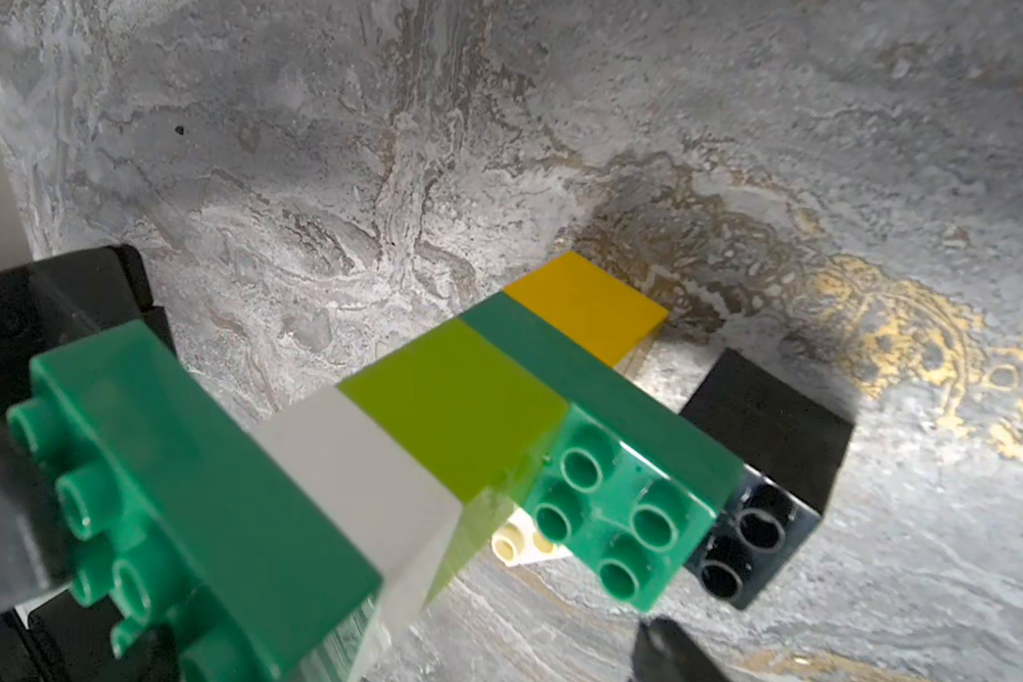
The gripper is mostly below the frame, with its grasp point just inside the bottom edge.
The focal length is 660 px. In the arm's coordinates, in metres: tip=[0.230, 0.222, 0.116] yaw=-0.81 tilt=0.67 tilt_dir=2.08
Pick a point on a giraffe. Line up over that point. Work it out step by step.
Giraffe: pixel (462, 404)
Going straight down, the gripper lands at: (574, 489)
Gap right in the picture ~ -0.016 m
Gap up in the picture ~ 0.019 m
Picture right, in the arm's axes = (cos(yaw), sin(yaw)) = (cos(-0.81), sin(-0.81)) = (0.689, -0.724)
Picture up, in the arm's axes = (-sin(yaw), cos(yaw)) = (0.724, 0.689)
Move = gap right * picture right + gap up * picture up = -0.016 * (0.689, -0.724) + 0.019 * (0.724, 0.689) = (0.003, 0.025) m
Goal = tip + move = (0.230, 0.222) + (0.003, 0.025) = (0.233, 0.247) m
Length of the move = sqrt(0.003**2 + 0.025**2) = 0.025 m
Already lined up (within 0.02 m)? 0.025 >= 0.02, so no
